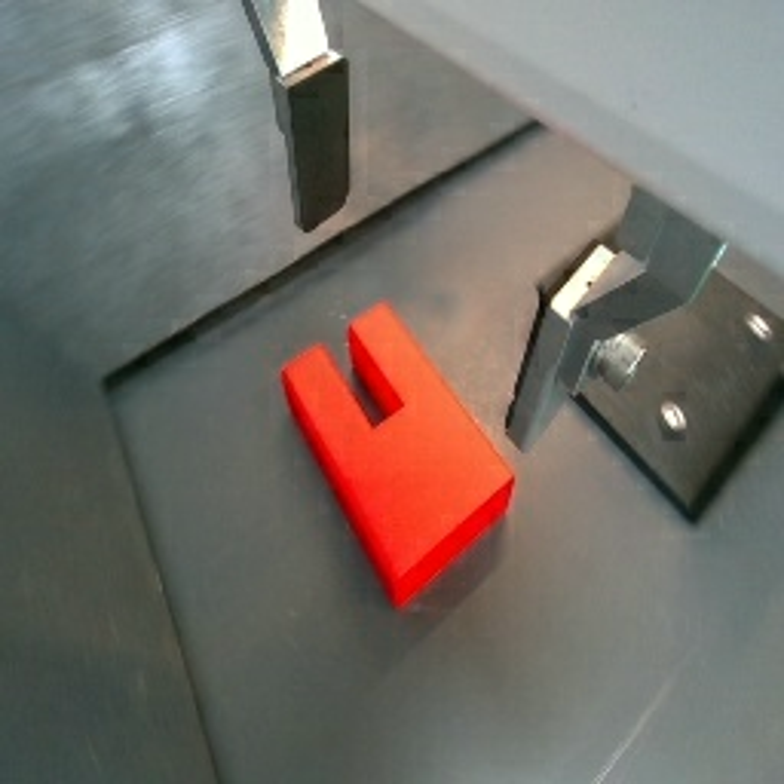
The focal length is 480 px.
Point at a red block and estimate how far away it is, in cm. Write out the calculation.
Position in the image: (418, 485)
Opposite edges: (338, 488), (461, 408)
Span in pixels = √((461 − 338)² + (488 − 408)²) = 147 px
Physical span ≈ 6.3 cm
Depth = focal length × physical span ÷ span in pixels = 480 × 6.3 ÷ 147 = 20.6 cm
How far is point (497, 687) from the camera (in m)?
0.19
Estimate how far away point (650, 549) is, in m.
0.21
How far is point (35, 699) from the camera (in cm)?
14.5
